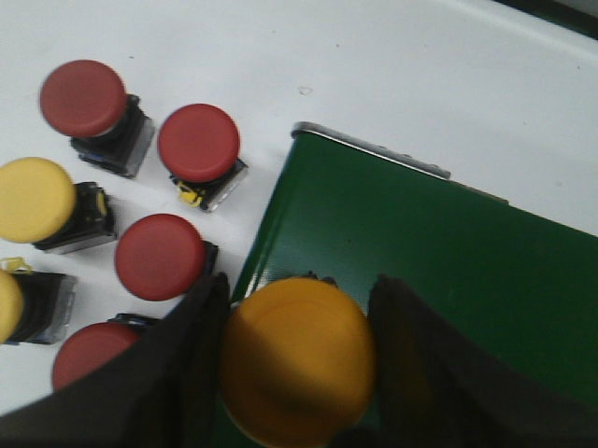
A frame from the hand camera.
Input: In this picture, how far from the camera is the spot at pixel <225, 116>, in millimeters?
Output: Somewhere near 220 millimeters.
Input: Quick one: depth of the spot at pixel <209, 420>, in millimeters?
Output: Maybe 108 millimeters.
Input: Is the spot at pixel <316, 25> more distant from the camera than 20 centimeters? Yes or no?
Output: Yes
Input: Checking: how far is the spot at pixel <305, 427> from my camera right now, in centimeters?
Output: The depth is 10.6 centimeters.
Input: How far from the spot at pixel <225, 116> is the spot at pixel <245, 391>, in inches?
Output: About 5.6 inches, straight-line.
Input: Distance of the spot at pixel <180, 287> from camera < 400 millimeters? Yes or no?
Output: Yes
